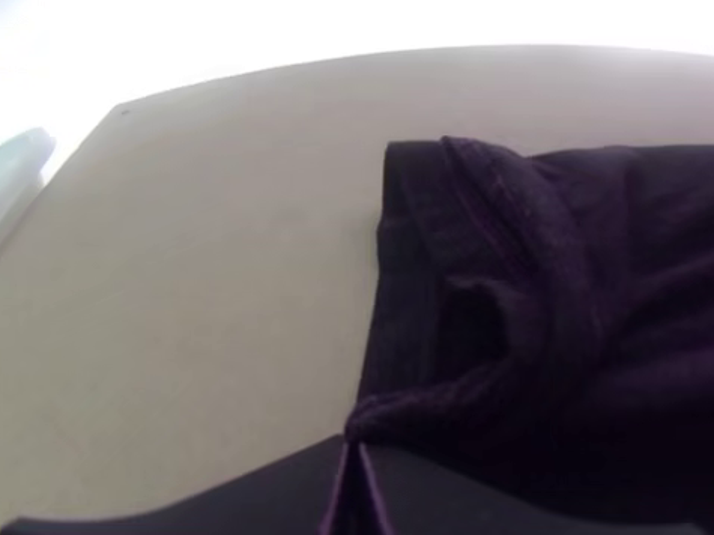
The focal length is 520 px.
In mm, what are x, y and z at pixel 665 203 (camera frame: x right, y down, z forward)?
(113, -26, 166)

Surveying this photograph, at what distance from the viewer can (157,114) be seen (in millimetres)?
343

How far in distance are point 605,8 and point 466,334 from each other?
0.55 meters

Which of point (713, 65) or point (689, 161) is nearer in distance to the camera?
point (689, 161)

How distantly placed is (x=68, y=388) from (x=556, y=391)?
0.544ft

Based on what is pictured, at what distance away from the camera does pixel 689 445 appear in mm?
114

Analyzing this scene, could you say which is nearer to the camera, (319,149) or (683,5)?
(319,149)

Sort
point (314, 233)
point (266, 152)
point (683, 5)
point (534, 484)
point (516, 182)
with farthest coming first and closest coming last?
1. point (683, 5)
2. point (266, 152)
3. point (314, 233)
4. point (516, 182)
5. point (534, 484)

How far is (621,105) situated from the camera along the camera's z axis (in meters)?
0.26

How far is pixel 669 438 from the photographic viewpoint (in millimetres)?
115

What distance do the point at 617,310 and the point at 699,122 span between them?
18.2 centimetres

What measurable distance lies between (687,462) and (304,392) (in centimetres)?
11.4

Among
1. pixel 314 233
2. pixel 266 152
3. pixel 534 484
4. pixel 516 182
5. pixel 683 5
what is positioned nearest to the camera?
pixel 534 484

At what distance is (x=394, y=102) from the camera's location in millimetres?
286

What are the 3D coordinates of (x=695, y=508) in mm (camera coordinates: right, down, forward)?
(91, 62, 106)

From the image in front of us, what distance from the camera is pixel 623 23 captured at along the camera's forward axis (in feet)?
1.65

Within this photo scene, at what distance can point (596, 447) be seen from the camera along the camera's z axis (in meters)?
0.12

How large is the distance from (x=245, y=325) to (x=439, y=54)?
249mm

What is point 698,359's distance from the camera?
122 mm

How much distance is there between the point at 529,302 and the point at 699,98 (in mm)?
237

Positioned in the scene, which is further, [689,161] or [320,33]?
[320,33]

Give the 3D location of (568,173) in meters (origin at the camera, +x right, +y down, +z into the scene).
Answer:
(0.081, -0.037, 0.186)

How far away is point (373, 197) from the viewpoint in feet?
0.72
